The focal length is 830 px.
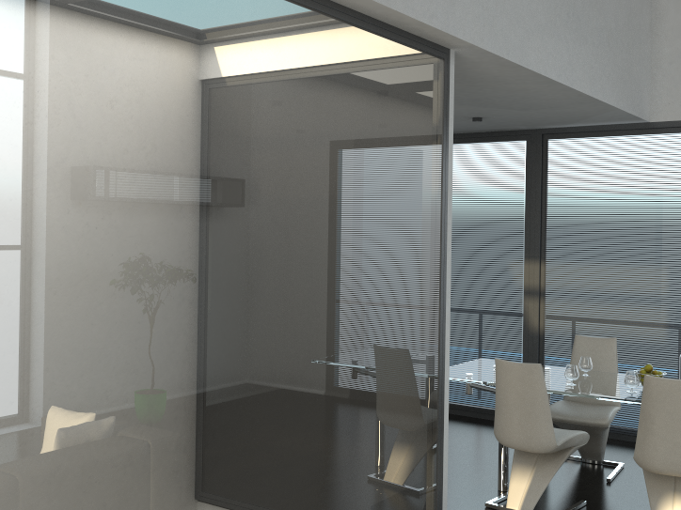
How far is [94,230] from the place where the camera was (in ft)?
8.18

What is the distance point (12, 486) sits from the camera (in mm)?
2303

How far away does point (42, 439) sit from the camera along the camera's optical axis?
7.79 ft

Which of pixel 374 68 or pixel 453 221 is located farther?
pixel 453 221

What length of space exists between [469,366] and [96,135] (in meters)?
4.33

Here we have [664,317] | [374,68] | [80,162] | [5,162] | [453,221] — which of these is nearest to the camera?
[5,162]

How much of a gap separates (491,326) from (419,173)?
13.1ft

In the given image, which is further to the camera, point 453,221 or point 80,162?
point 453,221

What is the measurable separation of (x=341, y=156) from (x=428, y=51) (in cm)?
93

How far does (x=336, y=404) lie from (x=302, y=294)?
21.2 inches

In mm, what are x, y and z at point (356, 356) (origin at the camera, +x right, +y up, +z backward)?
(73, -445, -3675)

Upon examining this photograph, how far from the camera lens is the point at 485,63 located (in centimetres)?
465

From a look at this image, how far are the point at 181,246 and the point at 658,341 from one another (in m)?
5.28

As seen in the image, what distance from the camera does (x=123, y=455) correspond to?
262 centimetres

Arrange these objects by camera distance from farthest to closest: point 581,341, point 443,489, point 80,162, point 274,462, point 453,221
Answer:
point 453,221, point 581,341, point 443,489, point 274,462, point 80,162

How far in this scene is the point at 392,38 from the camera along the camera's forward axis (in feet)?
12.6

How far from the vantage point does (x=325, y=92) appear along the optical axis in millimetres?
3424

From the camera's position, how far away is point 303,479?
3383 mm

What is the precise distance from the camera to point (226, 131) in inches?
116

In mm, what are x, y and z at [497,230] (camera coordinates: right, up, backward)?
(1462, 229, -7766)

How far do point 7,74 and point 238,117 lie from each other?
923 millimetres

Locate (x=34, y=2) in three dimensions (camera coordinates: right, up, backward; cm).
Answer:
(-85, 70, -230)

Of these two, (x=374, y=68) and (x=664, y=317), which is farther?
(x=664, y=317)
